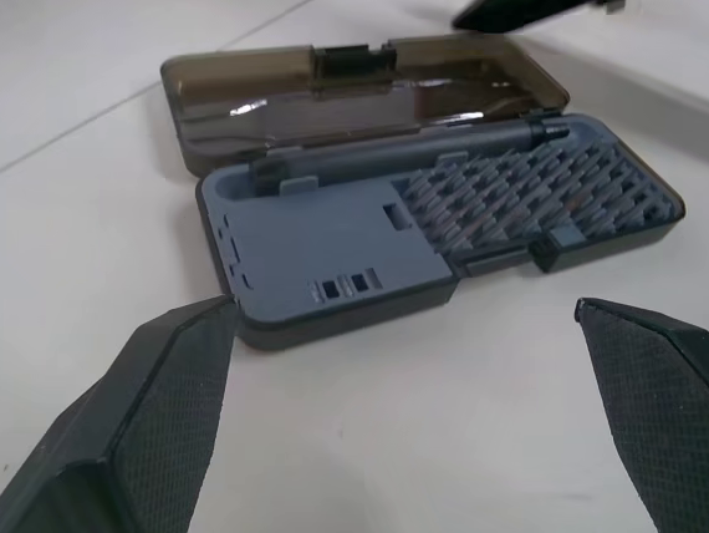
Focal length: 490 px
(1) depth from camera for the point at [549, 80]
Report lengths in cm.
Solution: The depth is 27.6 centimetres.
(2) Would the point at [526, 229] be farther from the viewpoint than the point at [416, 56]? (yes/no)
Solution: no
(3) Work out how far the point at [559, 194] is from the camera's viewpoint. Report lengths in cm.
Solution: 20.7 centimetres or so.
(4) Distance of the point at [422, 29] from the lens? Report lengths in cm.
Solution: Its depth is about 32.1 centimetres.
(5) What depth does the camera see the point at [45, 183] at? Report lengths in cm.
Solution: Maybe 20.4 centimetres.
(6) what is distance of the point at [362, 480] to the camera
Report lengths in cm.
Solution: Estimated at 14.2 centimetres.
(7) Straight-line distance, the point at [526, 229] to the point at [45, 183]? Report lengths in cm.
Solution: Approximately 19.8 centimetres.
